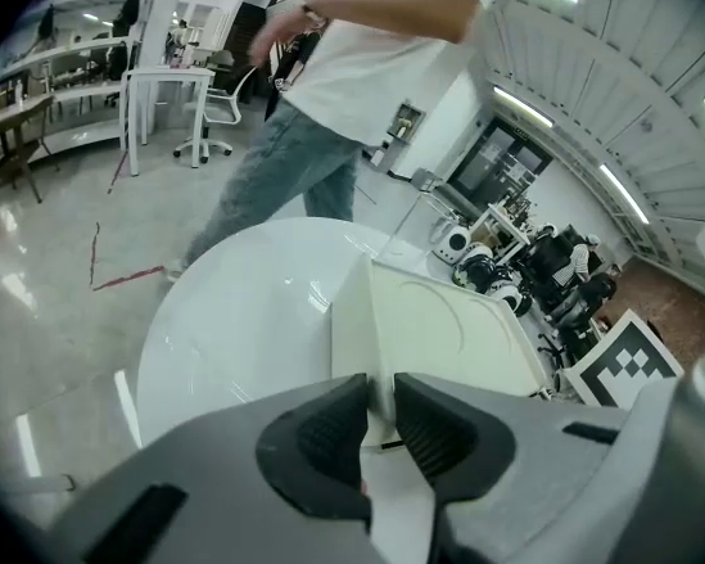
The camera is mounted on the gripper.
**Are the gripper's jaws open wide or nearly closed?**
Nearly closed

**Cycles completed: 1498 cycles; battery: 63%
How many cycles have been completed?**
1498 cycles have been completed.

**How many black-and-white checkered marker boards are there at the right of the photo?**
Just one

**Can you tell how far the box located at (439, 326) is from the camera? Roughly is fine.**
169 millimeters

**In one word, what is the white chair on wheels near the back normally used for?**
Sitting

